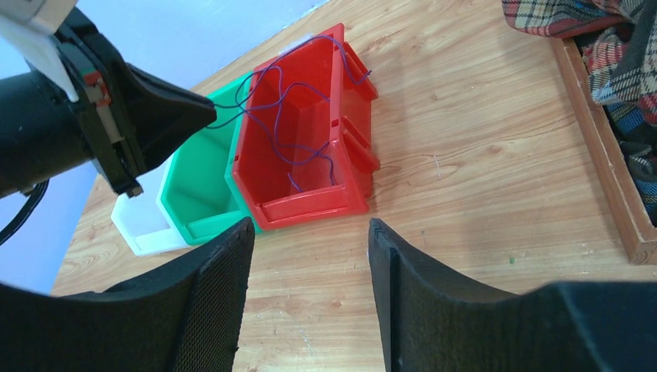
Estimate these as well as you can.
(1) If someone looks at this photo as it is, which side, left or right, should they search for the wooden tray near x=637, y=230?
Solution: right
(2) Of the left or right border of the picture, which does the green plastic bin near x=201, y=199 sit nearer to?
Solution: left
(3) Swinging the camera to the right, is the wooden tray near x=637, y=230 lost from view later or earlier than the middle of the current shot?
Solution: later
